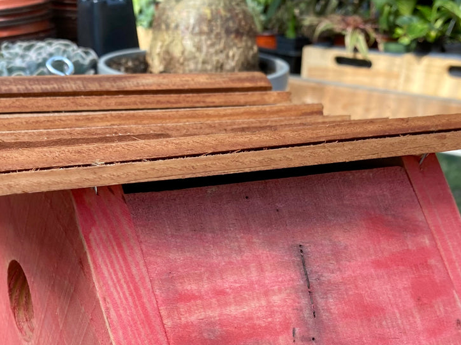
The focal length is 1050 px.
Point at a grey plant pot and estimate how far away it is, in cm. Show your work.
Pixel: (268, 61)
Endpoints: (100, 59), (288, 72)
Size in pixels = √((288 − 100)² + (72 − 59)²) = 188 px
True size ≈ 23.0 cm
Distance = focal length × true size ÷ size in pixels = 1050 × 23.0 ÷ 188 = 128.5 cm
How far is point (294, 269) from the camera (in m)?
0.621
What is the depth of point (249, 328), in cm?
60.2
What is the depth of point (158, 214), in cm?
60.4
